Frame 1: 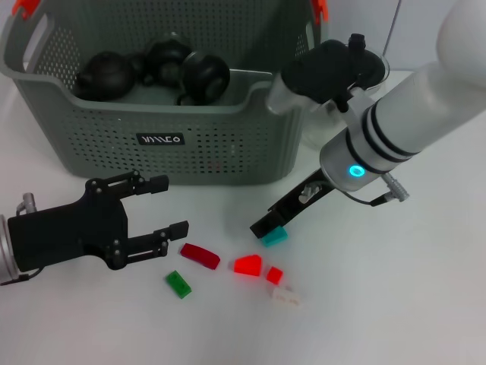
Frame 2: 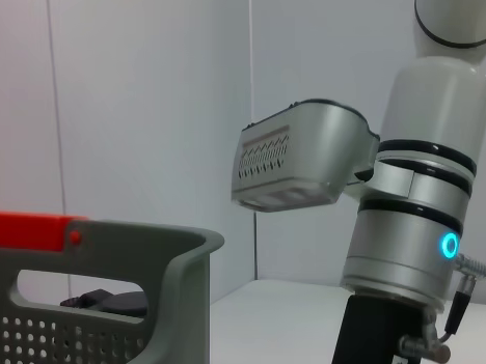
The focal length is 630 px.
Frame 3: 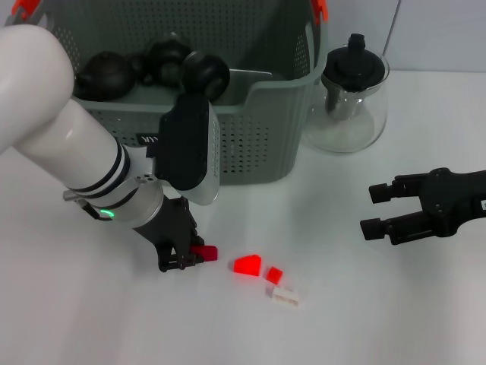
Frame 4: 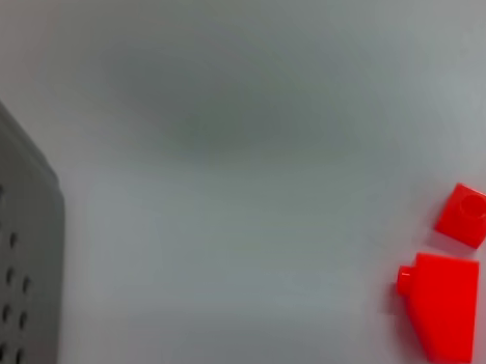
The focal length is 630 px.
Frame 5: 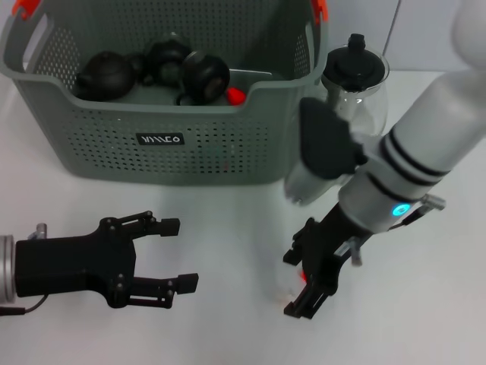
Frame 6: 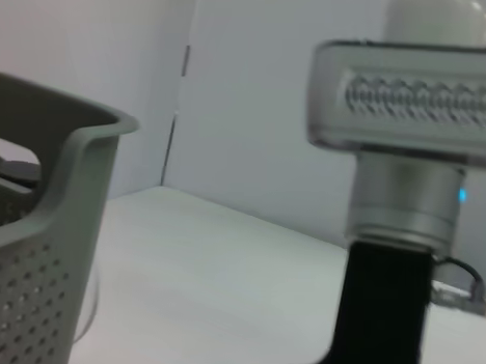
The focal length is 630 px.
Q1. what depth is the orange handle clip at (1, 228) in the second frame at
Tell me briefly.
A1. Close to 43.2 cm.

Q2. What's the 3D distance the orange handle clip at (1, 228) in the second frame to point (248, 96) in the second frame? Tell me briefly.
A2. About 53.3 cm, straight-line.

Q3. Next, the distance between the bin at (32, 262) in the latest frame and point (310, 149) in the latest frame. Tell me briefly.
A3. 62.1 cm or so.

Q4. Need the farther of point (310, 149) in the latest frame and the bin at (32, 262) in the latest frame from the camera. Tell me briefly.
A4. The more distant is point (310, 149) in the latest frame.

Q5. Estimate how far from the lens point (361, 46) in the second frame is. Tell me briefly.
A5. It's 85.4 cm away.

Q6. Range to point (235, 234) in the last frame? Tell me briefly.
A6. It's about 77.6 cm away.

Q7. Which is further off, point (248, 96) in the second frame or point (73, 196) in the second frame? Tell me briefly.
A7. Point (248, 96) in the second frame, by depth.

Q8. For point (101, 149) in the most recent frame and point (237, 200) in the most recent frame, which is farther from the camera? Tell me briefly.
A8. Point (237, 200) in the most recent frame, it's more distant.

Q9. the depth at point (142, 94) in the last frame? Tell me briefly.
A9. Estimated at 81.5 cm.

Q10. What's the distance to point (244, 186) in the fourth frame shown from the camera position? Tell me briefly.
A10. Around 22.5 cm.

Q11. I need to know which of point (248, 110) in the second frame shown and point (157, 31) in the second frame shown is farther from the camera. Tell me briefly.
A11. Looks like point (248, 110) in the second frame shown.

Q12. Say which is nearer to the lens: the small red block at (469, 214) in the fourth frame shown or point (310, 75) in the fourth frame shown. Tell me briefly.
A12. The small red block at (469, 214) in the fourth frame shown is closer.

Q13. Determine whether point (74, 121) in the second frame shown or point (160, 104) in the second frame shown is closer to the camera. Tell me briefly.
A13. The nearer one is point (74, 121) in the second frame shown.

